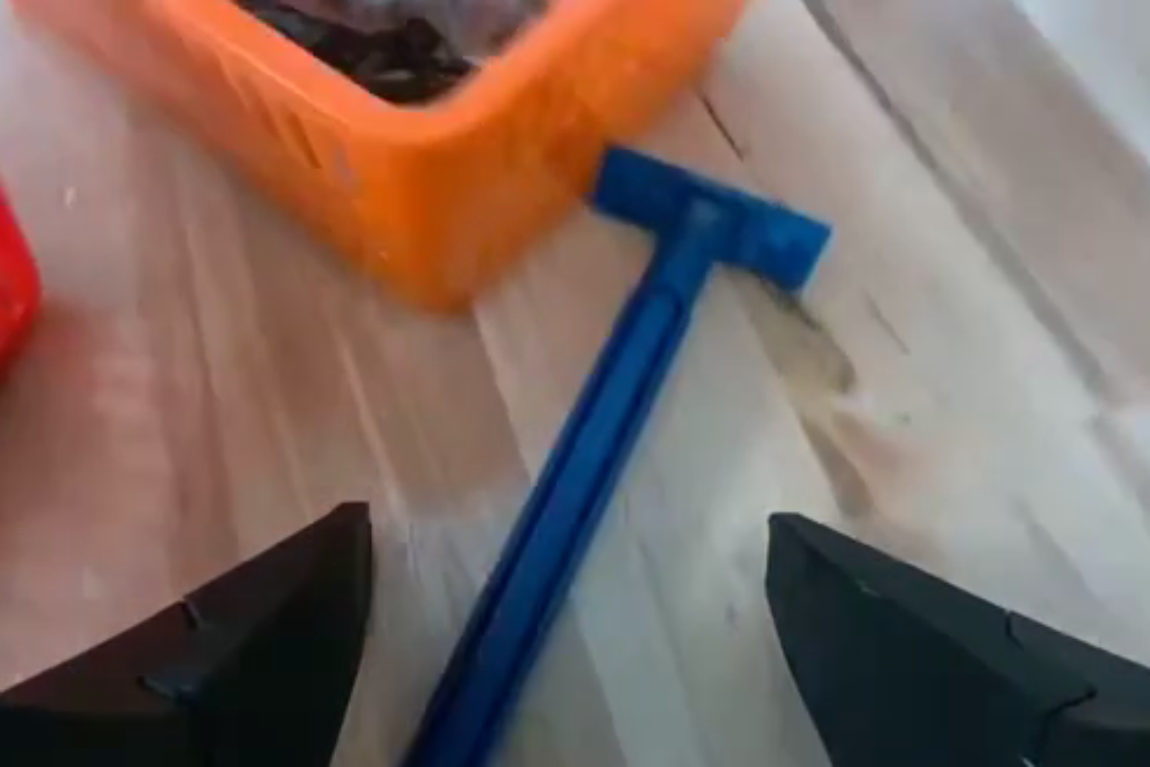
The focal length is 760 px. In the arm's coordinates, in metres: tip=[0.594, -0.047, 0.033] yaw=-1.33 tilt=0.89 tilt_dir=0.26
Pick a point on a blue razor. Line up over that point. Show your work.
Blue razor: at (606, 445)
Spot straight below the gripper: (575, 559)
Gap right in the picture ≈ 0.005 m
Gap up in the picture ≈ 0.012 m
Picture right, in the arm's axes = (cos(yaw), sin(yaw)) = (cos(-1.33), sin(-1.33)) = (0.238, -0.971)
Picture up, in the arm's axes = (-sin(yaw), cos(yaw)) = (0.971, 0.238)
Move = gap right · picture right + gap up · picture up = 0.005 · (0.238, -0.971) + 0.012 · (0.971, 0.238) = (0.013, -0.002) m
Target = tip + move = (0.594, -0.047) + (0.013, -0.002) = (0.607, -0.049) m
Length of the move = √(0.013² + (-0.002)²) = 0.013 m
Lined up before moving (within 0.02 m)? 0.013 < 0.02, so yes
